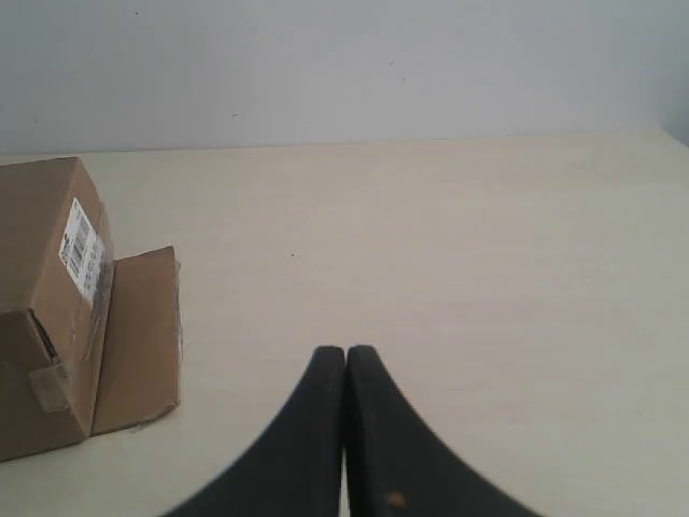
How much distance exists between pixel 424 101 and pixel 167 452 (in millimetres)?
505

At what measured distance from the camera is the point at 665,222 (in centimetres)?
51.7

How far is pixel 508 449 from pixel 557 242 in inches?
9.32

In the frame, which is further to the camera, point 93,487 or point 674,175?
point 674,175

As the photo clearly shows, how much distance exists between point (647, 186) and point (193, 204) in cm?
48.8

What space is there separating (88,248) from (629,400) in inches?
14.77

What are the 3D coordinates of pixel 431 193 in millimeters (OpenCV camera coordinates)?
(96, -49, 575)

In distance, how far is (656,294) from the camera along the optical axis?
0.429 m

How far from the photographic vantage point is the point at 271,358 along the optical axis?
0.380 m

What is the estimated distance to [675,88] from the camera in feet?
2.197

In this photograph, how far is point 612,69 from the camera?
0.653 meters

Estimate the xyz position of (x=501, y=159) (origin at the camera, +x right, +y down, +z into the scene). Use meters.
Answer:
(0.190, -0.094, 0.640)

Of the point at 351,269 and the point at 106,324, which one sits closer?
the point at 106,324

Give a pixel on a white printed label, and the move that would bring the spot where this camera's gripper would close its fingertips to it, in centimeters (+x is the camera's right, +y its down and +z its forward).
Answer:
(83, 250), offset (-17.6, -2.4, 24.5)

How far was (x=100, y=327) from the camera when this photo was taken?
1.222 feet

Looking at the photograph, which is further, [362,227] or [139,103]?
[139,103]

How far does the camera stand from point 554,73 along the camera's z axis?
65.3cm

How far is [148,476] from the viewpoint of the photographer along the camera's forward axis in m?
0.308
